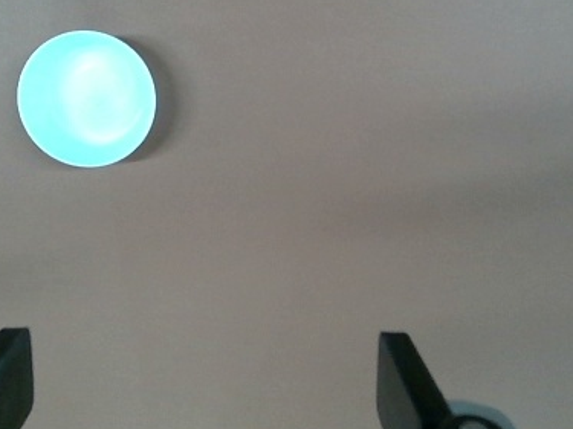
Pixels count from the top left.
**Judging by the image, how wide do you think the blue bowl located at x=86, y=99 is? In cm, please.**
~12.4 centimeters

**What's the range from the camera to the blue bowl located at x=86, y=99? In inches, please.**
~21.7 inches

